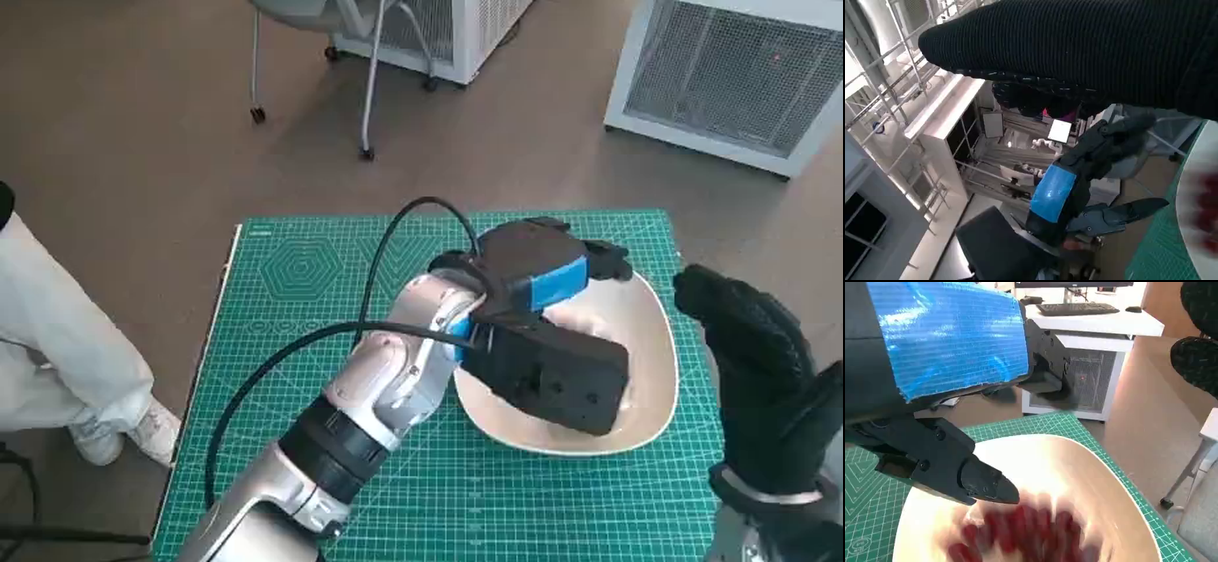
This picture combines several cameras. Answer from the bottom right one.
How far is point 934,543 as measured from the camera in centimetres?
23.1

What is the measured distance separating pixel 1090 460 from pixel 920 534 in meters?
0.212

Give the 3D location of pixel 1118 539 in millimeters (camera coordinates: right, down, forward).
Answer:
(95, 125, 245)

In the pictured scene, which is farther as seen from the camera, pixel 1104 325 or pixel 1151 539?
pixel 1104 325

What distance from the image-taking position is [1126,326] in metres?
1.136

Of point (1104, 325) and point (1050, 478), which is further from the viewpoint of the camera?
point (1104, 325)

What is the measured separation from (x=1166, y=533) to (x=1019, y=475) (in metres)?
0.200

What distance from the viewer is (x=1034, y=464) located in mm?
334

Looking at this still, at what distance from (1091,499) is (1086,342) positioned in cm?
109.2

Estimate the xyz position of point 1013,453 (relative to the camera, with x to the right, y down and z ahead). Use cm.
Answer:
(-2.5, 4.3, 33.1)

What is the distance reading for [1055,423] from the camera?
0.471m

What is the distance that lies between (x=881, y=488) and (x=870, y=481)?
0.024 m

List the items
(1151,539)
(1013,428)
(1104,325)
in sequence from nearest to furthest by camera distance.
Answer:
(1151,539), (1013,428), (1104,325)

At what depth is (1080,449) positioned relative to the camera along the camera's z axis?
309 mm

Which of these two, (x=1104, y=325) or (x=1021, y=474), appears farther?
(x=1104, y=325)

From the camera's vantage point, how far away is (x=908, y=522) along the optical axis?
212 millimetres

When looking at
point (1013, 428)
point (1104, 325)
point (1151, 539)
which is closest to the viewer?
point (1151, 539)

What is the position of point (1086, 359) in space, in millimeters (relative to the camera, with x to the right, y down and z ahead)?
(359, -413, 1467)

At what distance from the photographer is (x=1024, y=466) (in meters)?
0.334

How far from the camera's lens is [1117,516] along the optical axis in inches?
10.08

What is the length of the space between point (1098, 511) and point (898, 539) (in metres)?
0.212

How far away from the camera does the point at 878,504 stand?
11.58 inches

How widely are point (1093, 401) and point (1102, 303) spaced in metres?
0.639
